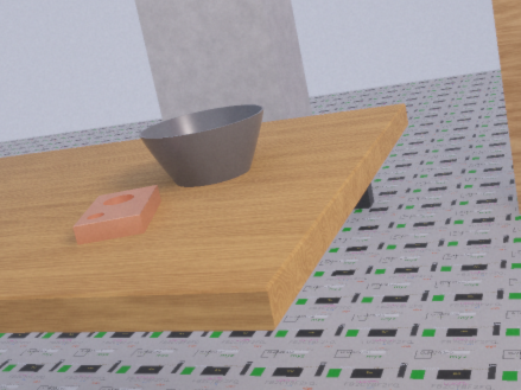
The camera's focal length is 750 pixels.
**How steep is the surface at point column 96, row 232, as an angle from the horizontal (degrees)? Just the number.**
90

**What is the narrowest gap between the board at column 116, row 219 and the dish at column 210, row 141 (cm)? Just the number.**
3

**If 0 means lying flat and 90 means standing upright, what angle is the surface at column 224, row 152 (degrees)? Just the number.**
66

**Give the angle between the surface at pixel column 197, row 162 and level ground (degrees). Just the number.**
65

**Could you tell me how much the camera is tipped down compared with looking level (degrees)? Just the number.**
16

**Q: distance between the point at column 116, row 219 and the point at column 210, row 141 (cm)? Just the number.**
13

